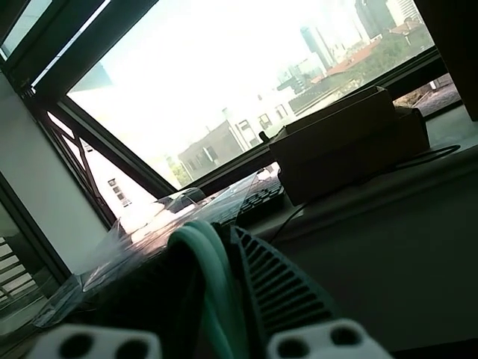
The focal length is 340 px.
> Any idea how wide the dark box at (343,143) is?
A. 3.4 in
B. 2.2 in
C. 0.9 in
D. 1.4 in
A
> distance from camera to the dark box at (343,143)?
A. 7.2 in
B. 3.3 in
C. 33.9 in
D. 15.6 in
D
